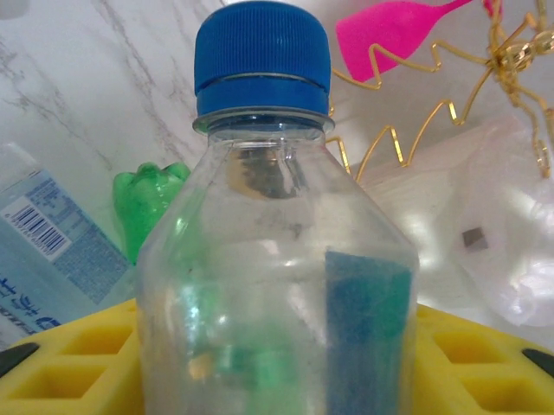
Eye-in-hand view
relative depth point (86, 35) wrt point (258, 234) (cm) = 23.2
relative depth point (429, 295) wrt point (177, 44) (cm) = 5.8
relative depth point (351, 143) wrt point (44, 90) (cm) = 41.1
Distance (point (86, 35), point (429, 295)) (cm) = 47.4
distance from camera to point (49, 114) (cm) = 24.3
